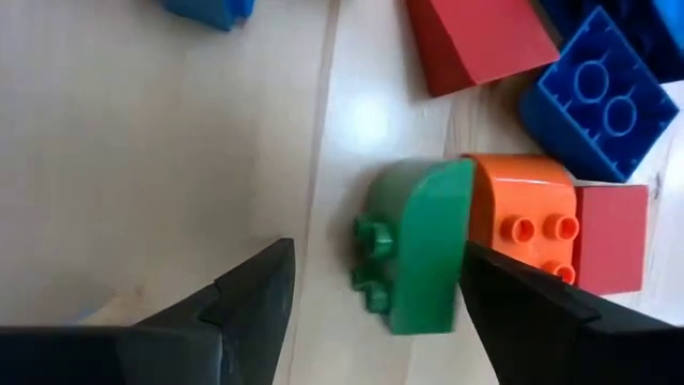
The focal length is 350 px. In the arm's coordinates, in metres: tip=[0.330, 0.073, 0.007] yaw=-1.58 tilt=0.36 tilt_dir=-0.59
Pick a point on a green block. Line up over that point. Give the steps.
Green block: at (415, 248)
Spot straight below the gripper: (380, 253)
Offset right in the picture ≈ 0.004 m
Offset up in the picture ≈ 0.005 m
Picture right, in the arm's axes = (cos(yaw), sin(yaw)) = (cos(-1.58), sin(-1.58)) = (-0.009, -1.000)
Picture up, in the arm's axes = (-sin(yaw), cos(yaw)) = (1.000, -0.009)
Move = offset right × picture right + offset up × picture up = 0.004 × (-0.009, -1.000) + 0.005 × (1.000, -0.009) = (0.005, -0.004) m
Goal = tip + move = (0.330, 0.073) + (0.005, -0.004) = (0.335, 0.069) m
Distance to move = √(0.005² + (-0.004)²) = 0.006 m
Lined up before the move (within 0.02 m)? 0.006 < 0.02, so yes
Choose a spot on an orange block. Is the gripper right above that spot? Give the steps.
Orange block: at (525, 214)
Spot straight below the gripper: (380, 253)
Offset right in the picture ≈ 0.046 m
Offset up in the picture ≈ 0.012 m
Picture right, in the arm's axes = (cos(yaw), sin(yaw)) = (cos(-1.58), sin(-1.58)) = (-0.009, -1.000)
Picture up, in the arm's axes = (-sin(yaw), cos(yaw)) = (1.000, -0.009)
Move = offset right × picture right + offset up × picture up = 0.046 × (-0.009, -1.000) + 0.012 × (1.000, -0.009) = (0.012, -0.046) m
Goal = tip + move = (0.330, 0.073) + (0.012, -0.046) = (0.342, 0.027) m
Distance to move = √(0.012² + (-0.046)²) = 0.048 m
Lined up (within 0.02 m)? 0.048 ≥ 0.02, so no
